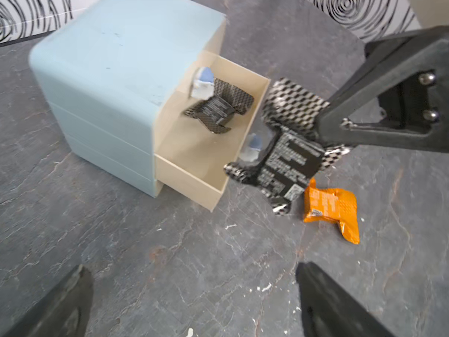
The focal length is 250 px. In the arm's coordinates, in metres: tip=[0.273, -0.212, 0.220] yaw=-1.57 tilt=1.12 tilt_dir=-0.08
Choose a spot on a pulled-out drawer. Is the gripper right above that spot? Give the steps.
Pulled-out drawer: at (187, 157)
Where the gripper would land: (164, 311)
Error right in the image ≈ 0.015 m
Error up in the image ≈ 0.140 m
Image right, in the arm's axes = (cos(yaw), sin(yaw)) = (cos(-1.57), sin(-1.57)) = (0.001, -1.000)
Image up, in the arm's axes = (-sin(yaw), cos(yaw)) = (1.000, 0.001)
Move = error right × image right + error up × image up = 0.015 × (0.001, -1.000) + 0.140 × (1.000, 0.001) = (0.140, -0.015) m
New position = tip + move = (0.273, -0.212) + (0.140, -0.015) = (0.413, -0.227) m
Length of the move = √(0.140² + (-0.015)²) = 0.141 m
Lined up (within 0.02 m)? 0.141 ≥ 0.02, so no
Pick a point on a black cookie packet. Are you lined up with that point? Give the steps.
Black cookie packet: at (283, 146)
Where the gripper would land: (164, 311)
Error right in the image ≈ 0.065 m
Error up in the image ≈ 0.077 m
Image right, in the arm's axes = (cos(yaw), sin(yaw)) = (cos(-1.57), sin(-1.57)) = (0.001, -1.000)
Image up, in the arm's axes = (-sin(yaw), cos(yaw)) = (1.000, 0.001)
Move = error right × image right + error up × image up = 0.065 × (0.001, -1.000) + 0.077 × (1.000, 0.001) = (0.077, -0.065) m
New position = tip + move = (0.273, -0.212) + (0.077, -0.065) = (0.350, -0.277) m
Length of the move = √(0.077² + (-0.065)²) = 0.101 m
Lined up (within 0.02 m)? 0.101 ≥ 0.02, so no
